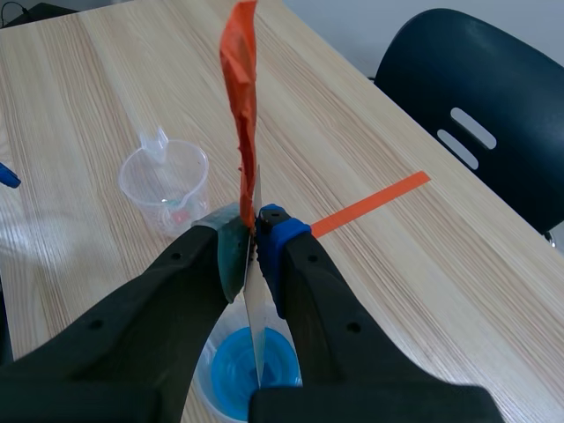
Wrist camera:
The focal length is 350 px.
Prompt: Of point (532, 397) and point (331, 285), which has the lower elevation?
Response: point (532, 397)

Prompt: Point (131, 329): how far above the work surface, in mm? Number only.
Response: 314

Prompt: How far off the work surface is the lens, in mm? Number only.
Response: 382

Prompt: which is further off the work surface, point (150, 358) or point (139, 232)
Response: point (150, 358)

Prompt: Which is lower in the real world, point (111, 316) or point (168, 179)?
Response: point (168, 179)

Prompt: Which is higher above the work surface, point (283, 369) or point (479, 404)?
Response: point (479, 404)

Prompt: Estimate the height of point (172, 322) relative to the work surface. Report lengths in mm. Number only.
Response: 299

